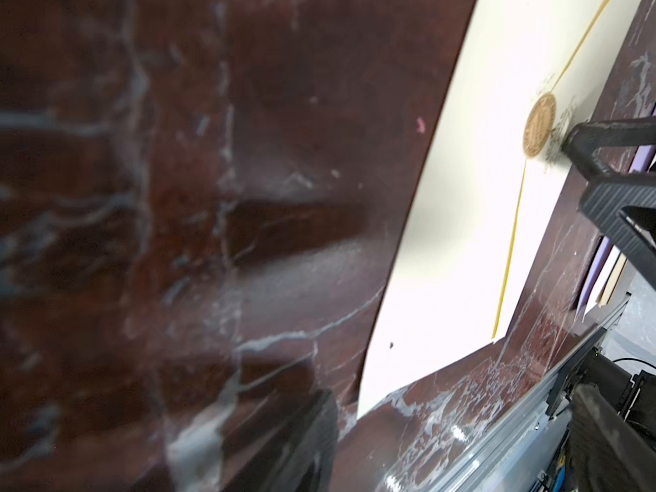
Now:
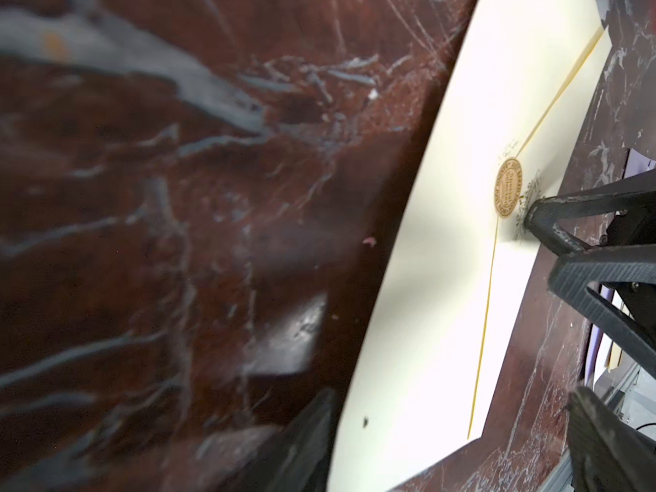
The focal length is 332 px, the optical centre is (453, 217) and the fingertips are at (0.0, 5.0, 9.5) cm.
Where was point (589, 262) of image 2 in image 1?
[625, 184]
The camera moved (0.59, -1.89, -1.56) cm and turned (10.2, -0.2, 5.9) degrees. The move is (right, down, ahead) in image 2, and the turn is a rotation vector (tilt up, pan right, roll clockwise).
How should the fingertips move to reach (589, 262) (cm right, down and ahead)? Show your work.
In image 1: (625, 184)
Lens distortion: small, but non-square pixels can throw off triangulation
Depth ≈ 12.6 cm
Right of the camera = (x - centre x) × depth / focal length = (589 - 453) × 12.6 / 332 = 5.2 cm
Down from the camera = (y - centre y) × depth / focal length = (262 - 217) × 12.6 / 332 = 1.7 cm
From the fingertips = (right, down, depth) - fingertips = (5.2, 1.7, 12.6) - (0.0, 5.0, 9.5) = (5.2, -3.3, 3.1) cm
Is that point where the fingertips would close? no
